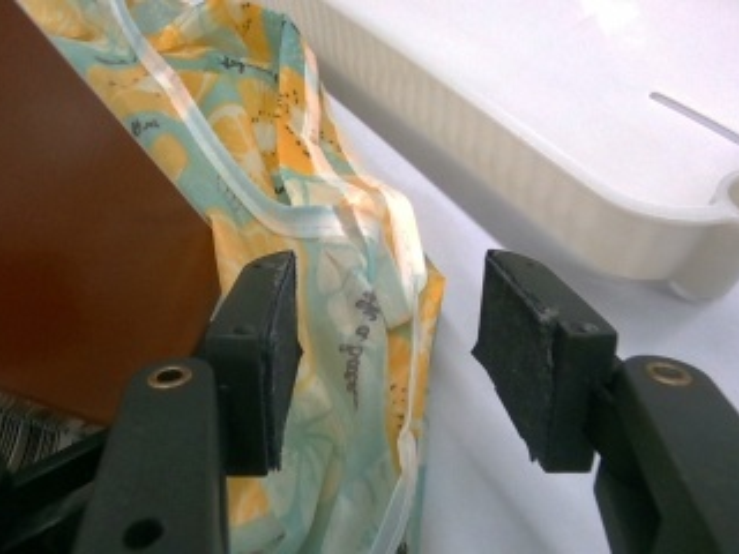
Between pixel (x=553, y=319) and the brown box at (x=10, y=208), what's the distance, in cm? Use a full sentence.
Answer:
A string stretched from pixel (x=553, y=319) to the brown box at (x=10, y=208) would measure 9.2 cm.
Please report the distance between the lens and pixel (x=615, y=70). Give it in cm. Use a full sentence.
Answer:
Along the camera's viewing axis, pixel (x=615, y=70) is 19.2 cm out.
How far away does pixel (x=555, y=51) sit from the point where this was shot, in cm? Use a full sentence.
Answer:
The distance between the lens and pixel (x=555, y=51) is 20.4 cm.
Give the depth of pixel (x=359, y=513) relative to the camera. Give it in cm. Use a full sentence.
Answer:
The distance between the lens and pixel (x=359, y=513) is 9.9 cm.
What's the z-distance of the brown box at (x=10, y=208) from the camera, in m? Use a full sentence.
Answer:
Measured from the camera, the brown box at (x=10, y=208) is 0.086 m away.
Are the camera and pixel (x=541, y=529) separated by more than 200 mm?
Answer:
no
